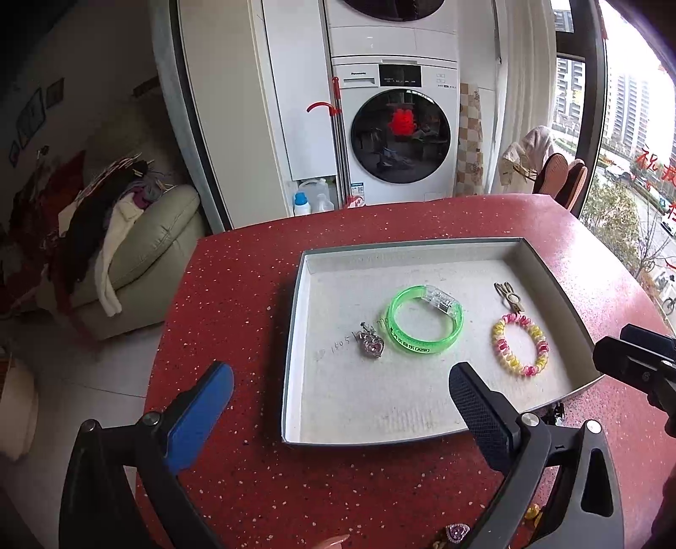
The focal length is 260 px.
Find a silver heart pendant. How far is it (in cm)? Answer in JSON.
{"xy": [373, 344], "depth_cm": 23.0}
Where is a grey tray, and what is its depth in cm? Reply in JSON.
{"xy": [296, 338], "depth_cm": 22.7}
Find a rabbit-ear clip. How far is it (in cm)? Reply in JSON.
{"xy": [510, 297], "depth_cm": 25.3}
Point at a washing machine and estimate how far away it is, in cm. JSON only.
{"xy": [397, 135], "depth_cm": 104.5}
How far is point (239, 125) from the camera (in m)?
0.734
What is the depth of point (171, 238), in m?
0.693
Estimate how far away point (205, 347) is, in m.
0.257
